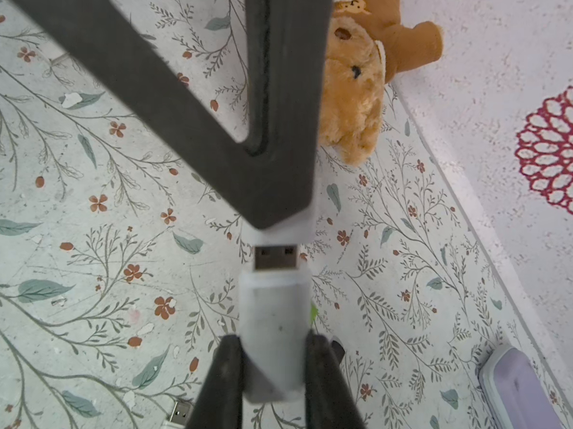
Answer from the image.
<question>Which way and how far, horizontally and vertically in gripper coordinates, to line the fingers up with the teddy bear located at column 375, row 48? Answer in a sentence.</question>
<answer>Aligning the claw with the teddy bear located at column 375, row 48 in the gripper frame takes 4.0in to the right and 1.8in up.</answer>
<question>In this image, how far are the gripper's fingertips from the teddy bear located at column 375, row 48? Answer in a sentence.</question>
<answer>The distance separating the teddy bear located at column 375, row 48 from the fingertips is 12.3in.</answer>
